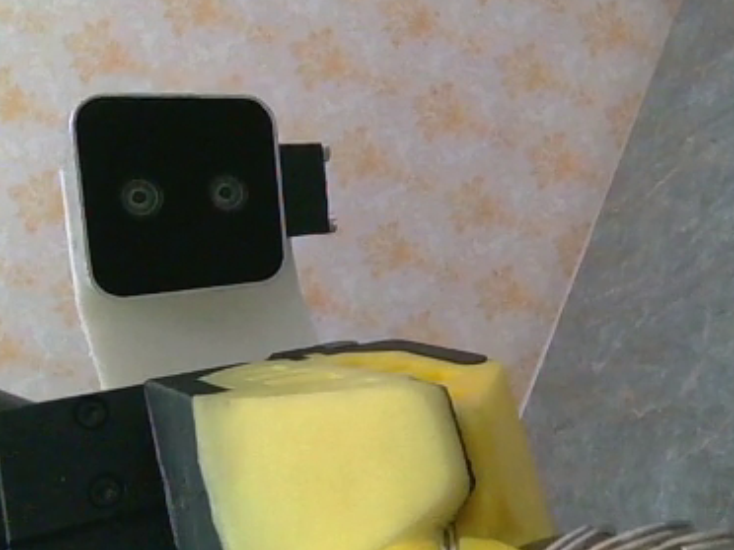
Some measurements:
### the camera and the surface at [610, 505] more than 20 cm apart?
yes

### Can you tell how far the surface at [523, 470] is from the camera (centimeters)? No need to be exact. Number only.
11

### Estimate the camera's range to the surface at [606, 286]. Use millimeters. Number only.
601

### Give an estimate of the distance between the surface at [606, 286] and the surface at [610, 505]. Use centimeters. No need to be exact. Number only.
19

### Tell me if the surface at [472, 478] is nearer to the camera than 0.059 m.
no

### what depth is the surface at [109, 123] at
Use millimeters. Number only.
161

